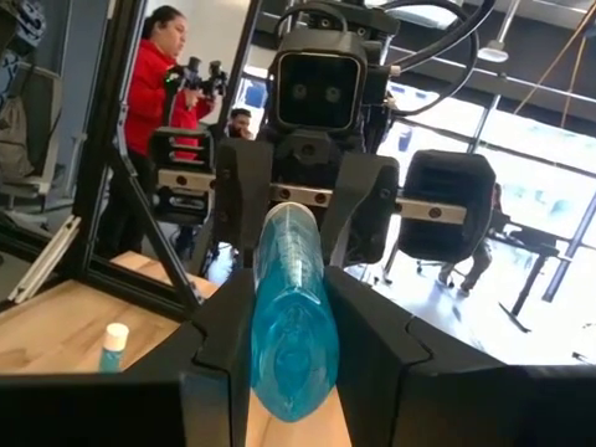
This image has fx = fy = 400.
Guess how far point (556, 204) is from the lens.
roughly 13.7 ft

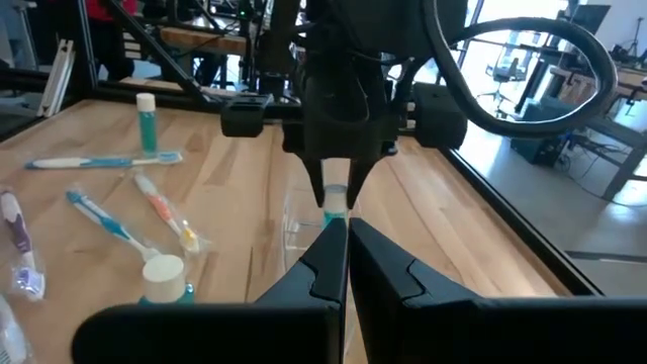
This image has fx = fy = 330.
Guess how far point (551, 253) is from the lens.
roughly 1.3 ft

